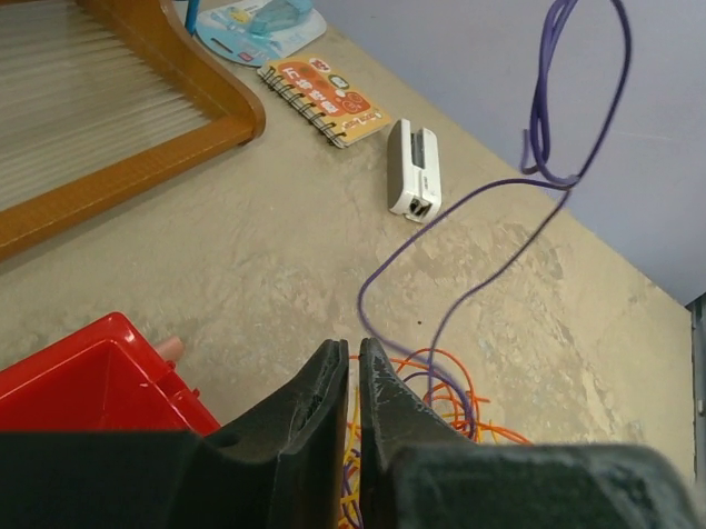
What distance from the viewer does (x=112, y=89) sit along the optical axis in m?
0.344

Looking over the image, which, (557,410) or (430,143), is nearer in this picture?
(557,410)

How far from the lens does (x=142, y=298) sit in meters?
0.268

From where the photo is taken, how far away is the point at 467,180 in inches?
18.63

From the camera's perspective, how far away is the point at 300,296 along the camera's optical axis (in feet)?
1.026

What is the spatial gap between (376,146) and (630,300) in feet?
0.998

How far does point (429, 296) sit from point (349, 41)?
32.8 centimetres

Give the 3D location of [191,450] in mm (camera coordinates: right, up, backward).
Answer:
(-13, -15, -38)

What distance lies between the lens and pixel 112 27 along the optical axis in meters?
0.372

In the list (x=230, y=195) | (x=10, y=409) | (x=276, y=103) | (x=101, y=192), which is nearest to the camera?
(x=10, y=409)

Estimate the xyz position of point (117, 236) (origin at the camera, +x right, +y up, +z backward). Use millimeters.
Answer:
(-136, 16, -284)

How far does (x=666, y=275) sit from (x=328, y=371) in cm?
57.7

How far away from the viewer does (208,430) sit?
0.168m

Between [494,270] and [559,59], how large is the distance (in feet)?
0.797

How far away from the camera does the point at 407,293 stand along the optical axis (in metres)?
0.352

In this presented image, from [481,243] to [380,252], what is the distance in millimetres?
111

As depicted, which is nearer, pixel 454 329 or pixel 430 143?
pixel 454 329

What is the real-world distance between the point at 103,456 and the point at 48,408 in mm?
168

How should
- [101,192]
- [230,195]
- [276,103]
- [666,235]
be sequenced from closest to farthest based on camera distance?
[101,192], [230,195], [276,103], [666,235]

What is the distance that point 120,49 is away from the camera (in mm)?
370

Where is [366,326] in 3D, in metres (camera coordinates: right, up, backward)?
(0.009, -0.041, -0.320)

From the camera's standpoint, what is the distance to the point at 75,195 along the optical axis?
26.3cm

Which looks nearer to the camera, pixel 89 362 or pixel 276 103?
pixel 89 362
